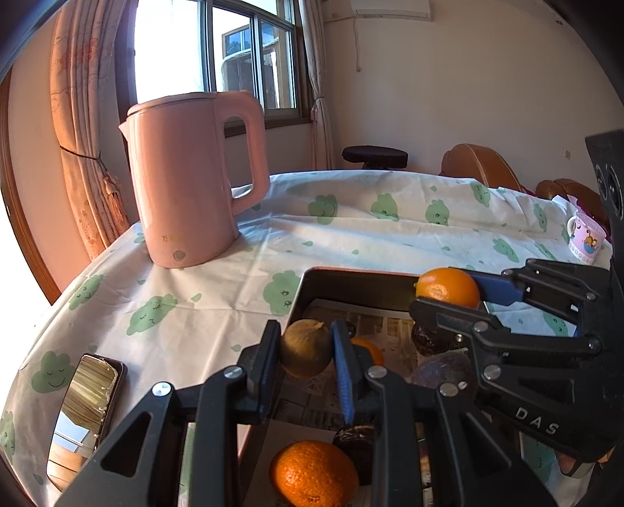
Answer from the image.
depth at the tray at (x=353, y=278) = 7.6 in
Euclidean the spot at (x=341, y=182)–the pink kettle at (x=187, y=179) = 9.2 in
viewer distance to the spot at (x=343, y=309) = 8.2 in
camera proximity the cloud-print tablecloth at (x=351, y=234) vs the pink kettle at (x=187, y=179) = the pink kettle
camera range to the larger orange at (x=447, y=288) = 4.5 in
